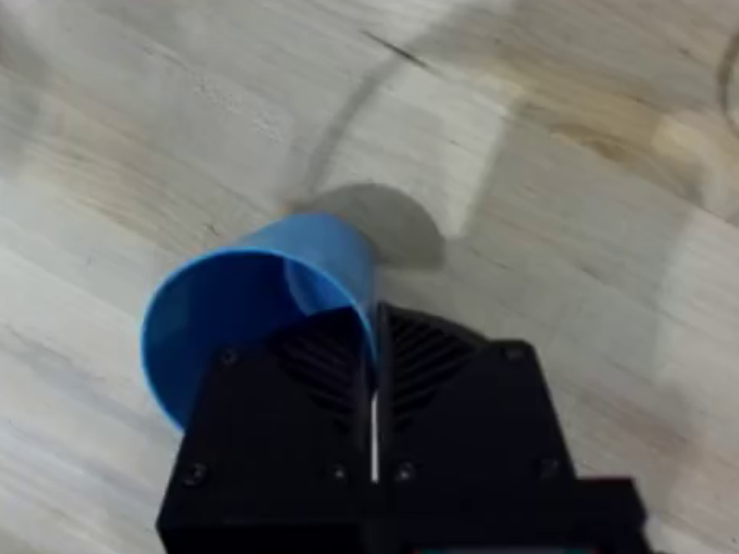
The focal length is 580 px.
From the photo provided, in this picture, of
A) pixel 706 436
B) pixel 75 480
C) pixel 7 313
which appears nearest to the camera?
pixel 706 436

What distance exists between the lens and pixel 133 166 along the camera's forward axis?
28.3 cm

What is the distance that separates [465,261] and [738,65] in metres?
0.131

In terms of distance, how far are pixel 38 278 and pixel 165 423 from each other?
106 mm

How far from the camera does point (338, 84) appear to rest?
0.827 feet

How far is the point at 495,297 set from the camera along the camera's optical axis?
0.270m

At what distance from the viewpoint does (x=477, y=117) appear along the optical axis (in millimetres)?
246

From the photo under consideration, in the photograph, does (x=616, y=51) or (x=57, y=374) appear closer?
(x=616, y=51)

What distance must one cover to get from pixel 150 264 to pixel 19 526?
8.76 inches

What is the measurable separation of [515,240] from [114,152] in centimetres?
19.7

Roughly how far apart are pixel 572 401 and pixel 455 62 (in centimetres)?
16.7

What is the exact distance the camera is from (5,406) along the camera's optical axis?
348 millimetres

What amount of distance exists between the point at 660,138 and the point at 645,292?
0.221 ft

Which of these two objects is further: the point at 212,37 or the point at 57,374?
the point at 57,374

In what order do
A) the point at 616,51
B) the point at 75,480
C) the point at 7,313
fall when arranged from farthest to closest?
the point at 75,480, the point at 7,313, the point at 616,51

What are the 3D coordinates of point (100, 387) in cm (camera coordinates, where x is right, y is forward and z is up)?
(-15.4, 33.0, -6.3)

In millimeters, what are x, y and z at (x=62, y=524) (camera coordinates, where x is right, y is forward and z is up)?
(-198, 372, -160)

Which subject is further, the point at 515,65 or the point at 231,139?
the point at 231,139

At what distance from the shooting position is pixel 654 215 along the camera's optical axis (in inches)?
9.68

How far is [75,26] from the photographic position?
26.5 centimetres

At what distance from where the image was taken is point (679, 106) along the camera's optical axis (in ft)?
0.757

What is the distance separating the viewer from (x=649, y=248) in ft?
0.822

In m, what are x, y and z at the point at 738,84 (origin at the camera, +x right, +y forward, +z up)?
(0.144, 0.225, 0.075)
